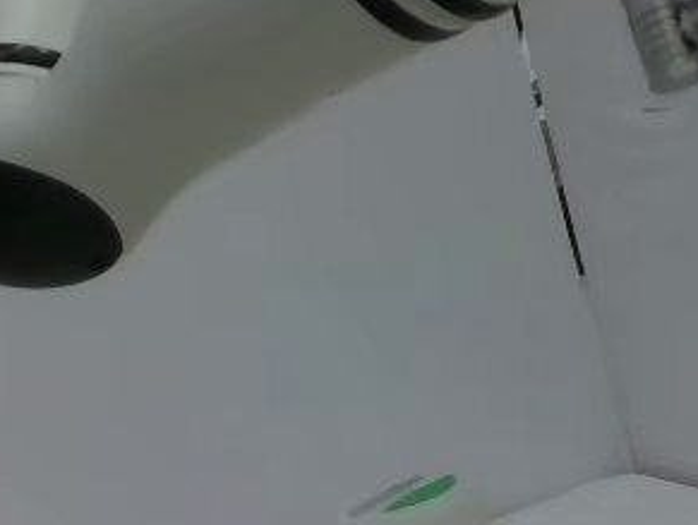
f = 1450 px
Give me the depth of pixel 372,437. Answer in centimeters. 89.2
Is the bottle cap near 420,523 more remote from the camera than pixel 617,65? Nope.
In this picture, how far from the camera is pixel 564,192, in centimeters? 92.6
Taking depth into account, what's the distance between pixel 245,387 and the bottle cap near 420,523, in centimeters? 58.9
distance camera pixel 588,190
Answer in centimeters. 89.5
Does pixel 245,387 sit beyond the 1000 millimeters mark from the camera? Nope.
